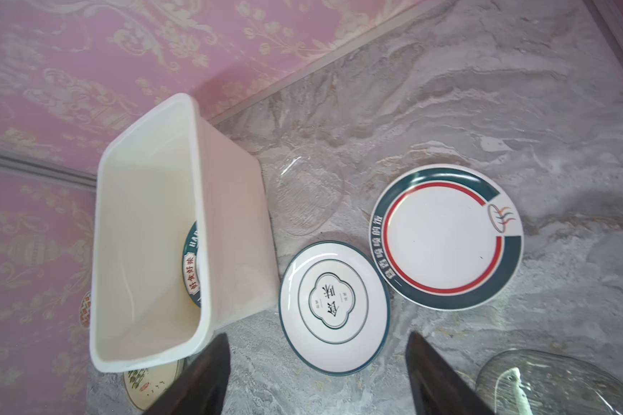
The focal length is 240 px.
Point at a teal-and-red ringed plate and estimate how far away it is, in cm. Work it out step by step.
Position in the image: (447, 237)
Endpoints: (446, 164), (446, 310)
Size in the image = 310 − 164 = 146 px
Real size ≈ 18.3 cm
Depth = focal length × real size ÷ size in the image = 240 × 18.3 ÷ 146 = 30.1 cm
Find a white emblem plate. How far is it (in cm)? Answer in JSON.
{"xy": [335, 308], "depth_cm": 37.6}
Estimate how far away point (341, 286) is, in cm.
37.8
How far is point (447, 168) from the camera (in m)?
0.336
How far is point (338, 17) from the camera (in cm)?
43.1
